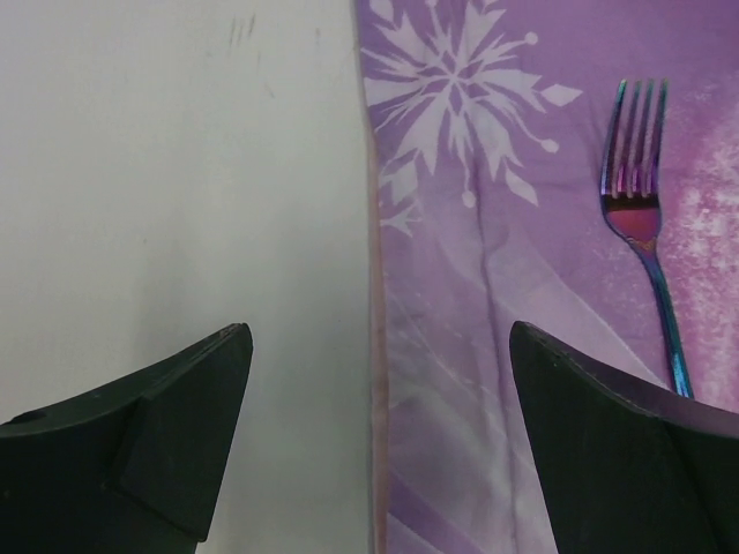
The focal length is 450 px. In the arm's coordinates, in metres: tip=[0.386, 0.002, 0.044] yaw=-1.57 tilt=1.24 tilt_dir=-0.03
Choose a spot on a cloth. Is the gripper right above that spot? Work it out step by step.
Cloth: pixel (491, 92)
Spot straight below the gripper: (375, 349)
Gap right in the image ≈ 0.053 m
Gap up in the image ≈ 0.119 m
Image right, in the arm's axes = (cos(yaw), sin(yaw)) = (cos(-1.57), sin(-1.57)) = (0.001, -1.000)
Image up, in the arm's axes = (-sin(yaw), cos(yaw)) = (1.000, 0.001)
Move = gap right * image right + gap up * image up = 0.053 * (0.001, -1.000) + 0.119 * (1.000, 0.001) = (0.119, -0.053) m
New position = tip + move = (0.386, 0.002) + (0.119, -0.053) = (0.505, -0.051) m
Distance to move = sqrt(0.119^2 + (-0.053)^2) = 0.130 m
Lined up (within 0.02 m)? 0.130 >= 0.02, so no
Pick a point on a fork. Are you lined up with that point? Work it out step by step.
Fork: pixel (629, 199)
Spot straight below the gripper: (375, 349)
Gap right in the image ≈ 0.110 m
Gap up in the image ≈ 0.067 m
Image right, in the arm's axes = (cos(yaw), sin(yaw)) = (cos(-1.57), sin(-1.57)) = (0.001, -1.000)
Image up, in the arm's axes = (-sin(yaw), cos(yaw)) = (1.000, 0.001)
Move = gap right * image right + gap up * image up = 0.110 * (0.001, -1.000) + 0.067 * (1.000, 0.001) = (0.067, -0.110) m
New position = tip + move = (0.386, 0.002) + (0.067, -0.110) = (0.453, -0.108) m
Distance to move = sqrt(0.067^2 + (-0.110)^2) = 0.129 m
Lined up (within 0.02 m)? 0.129 >= 0.02, so no
